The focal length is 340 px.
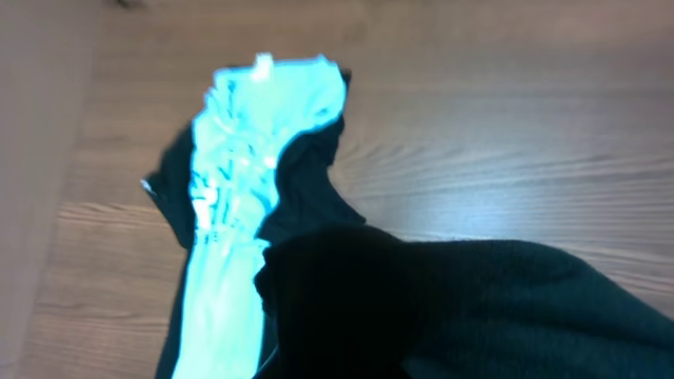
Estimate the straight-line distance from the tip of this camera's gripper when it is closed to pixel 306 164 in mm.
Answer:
410

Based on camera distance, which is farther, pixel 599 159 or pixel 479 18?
pixel 479 18

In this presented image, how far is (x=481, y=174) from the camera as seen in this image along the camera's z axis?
1.546ft

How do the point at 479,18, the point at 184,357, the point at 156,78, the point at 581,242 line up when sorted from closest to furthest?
1. the point at 581,242
2. the point at 184,357
3. the point at 479,18
4. the point at 156,78

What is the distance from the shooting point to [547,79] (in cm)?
48.1

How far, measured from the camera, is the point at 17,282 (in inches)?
20.99

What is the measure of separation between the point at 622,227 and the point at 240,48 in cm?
61.9

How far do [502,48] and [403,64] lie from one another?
0.145 meters

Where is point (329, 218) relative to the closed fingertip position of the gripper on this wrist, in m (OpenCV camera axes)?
(-0.012, 0.005, 0.385)

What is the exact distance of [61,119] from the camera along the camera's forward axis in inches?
22.79

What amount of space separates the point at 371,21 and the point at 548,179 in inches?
14.00

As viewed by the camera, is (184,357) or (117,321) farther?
(117,321)

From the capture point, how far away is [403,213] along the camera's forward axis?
47.9cm

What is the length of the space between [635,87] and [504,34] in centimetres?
18.7

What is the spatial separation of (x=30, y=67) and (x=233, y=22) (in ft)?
1.046

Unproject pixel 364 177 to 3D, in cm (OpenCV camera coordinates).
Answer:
(3.8, -1.9, 49.8)

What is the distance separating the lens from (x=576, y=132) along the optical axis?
0.461 meters

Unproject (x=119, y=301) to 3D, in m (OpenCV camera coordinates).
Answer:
(-0.340, 0.173, 0.526)

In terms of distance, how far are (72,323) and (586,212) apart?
768 mm

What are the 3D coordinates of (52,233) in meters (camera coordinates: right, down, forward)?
(-0.484, 0.072, 0.572)

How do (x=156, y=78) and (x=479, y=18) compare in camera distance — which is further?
(x=156, y=78)

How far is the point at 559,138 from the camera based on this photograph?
46.3 centimetres

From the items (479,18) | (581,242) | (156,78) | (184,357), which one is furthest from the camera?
(156,78)

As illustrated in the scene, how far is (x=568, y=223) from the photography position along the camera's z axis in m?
0.440

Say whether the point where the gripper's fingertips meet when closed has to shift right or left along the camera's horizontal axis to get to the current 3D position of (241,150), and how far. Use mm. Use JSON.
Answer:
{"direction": "left", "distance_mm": 143}

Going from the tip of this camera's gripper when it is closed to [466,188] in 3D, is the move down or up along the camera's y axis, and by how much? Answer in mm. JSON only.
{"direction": "up", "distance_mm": 36}

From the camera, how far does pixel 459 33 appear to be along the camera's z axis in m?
0.517
